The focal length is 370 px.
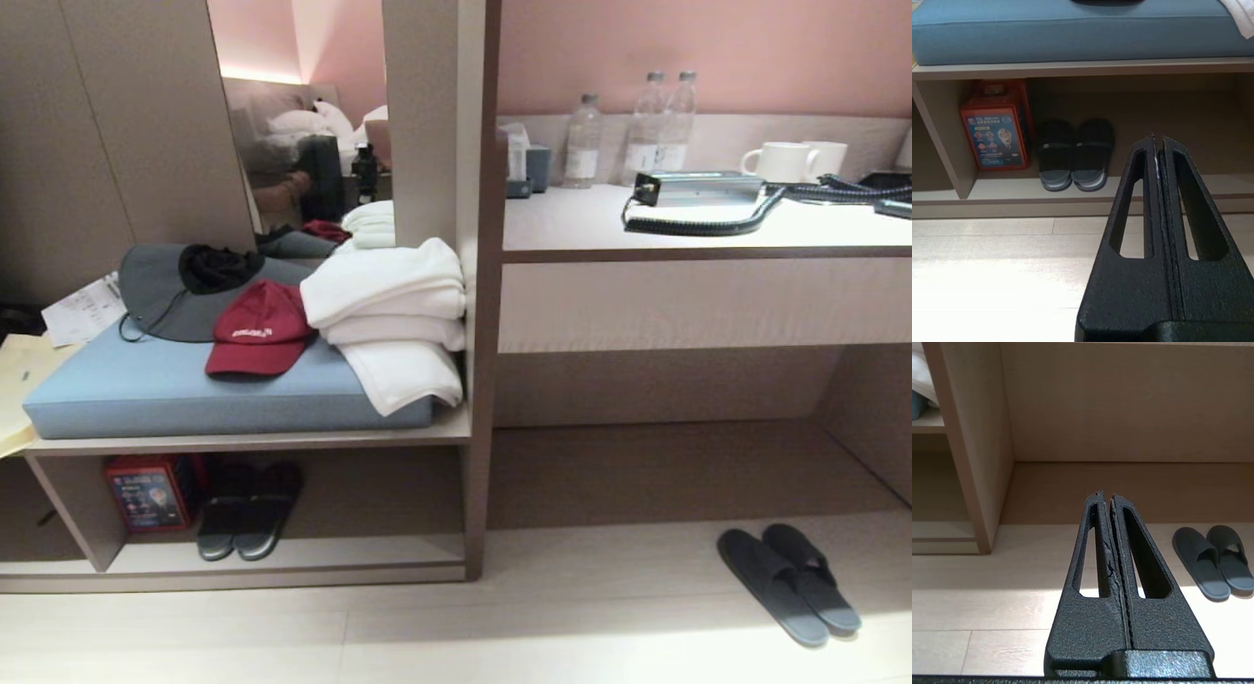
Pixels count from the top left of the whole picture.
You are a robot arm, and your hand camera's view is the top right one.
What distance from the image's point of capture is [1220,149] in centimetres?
100.9

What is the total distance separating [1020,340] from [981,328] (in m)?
0.091

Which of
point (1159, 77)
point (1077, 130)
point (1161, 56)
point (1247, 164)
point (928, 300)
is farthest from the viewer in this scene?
point (1159, 77)

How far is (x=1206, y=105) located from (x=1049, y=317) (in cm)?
80.5

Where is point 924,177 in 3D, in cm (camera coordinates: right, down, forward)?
(-42.2, 1.7, 104.2)

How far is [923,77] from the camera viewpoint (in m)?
0.736

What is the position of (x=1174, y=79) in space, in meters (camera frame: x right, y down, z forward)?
(0.315, -0.314, 1.221)

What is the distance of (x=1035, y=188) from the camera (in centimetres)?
96.7

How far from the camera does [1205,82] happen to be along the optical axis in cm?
121.6

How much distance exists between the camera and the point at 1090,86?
1.271 metres

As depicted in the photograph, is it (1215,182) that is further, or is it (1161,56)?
(1215,182)

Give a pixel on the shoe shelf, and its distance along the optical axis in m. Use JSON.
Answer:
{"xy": [1245, 184], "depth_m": 0.902}

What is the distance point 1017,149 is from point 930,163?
27.8cm

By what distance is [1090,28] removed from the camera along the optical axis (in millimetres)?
663

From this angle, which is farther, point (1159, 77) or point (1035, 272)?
point (1159, 77)

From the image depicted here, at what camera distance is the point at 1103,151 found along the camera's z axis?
1009 mm

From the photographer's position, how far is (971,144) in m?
0.974

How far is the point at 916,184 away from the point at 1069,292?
50.9cm
